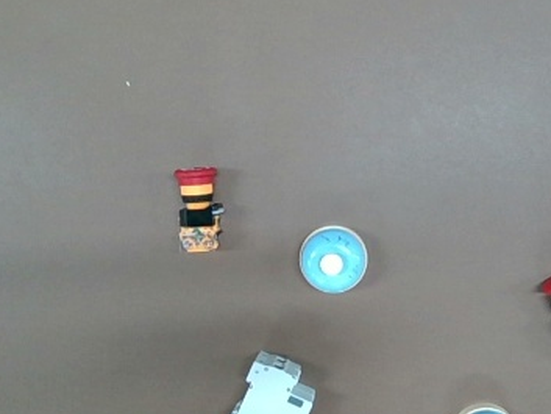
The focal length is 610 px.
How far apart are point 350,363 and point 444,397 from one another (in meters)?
0.098

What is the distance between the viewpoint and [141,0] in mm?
592

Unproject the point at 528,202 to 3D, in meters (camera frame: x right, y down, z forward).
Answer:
(0.239, -0.004, 0.547)

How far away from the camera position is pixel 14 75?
2.018ft

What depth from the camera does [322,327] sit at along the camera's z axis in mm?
585

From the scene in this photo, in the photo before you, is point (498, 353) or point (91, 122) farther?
point (91, 122)

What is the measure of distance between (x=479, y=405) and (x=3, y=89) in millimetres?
552

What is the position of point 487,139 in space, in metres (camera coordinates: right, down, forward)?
(0.200, -0.063, 0.549)

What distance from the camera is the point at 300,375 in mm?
591

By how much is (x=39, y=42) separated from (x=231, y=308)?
1.025 feet

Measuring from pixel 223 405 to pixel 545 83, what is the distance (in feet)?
1.439

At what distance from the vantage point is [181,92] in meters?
0.591

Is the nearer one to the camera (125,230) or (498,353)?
(498,353)

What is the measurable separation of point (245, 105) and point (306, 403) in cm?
28.5

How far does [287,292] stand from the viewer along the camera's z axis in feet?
1.930

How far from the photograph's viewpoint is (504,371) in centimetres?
56.0

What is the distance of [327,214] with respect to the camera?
1.896 ft

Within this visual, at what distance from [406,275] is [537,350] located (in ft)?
0.483

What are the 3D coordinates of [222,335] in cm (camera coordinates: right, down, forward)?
(-5.0, 12.5, 60.0)

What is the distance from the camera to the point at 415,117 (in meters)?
0.559

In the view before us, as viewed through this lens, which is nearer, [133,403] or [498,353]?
[498,353]
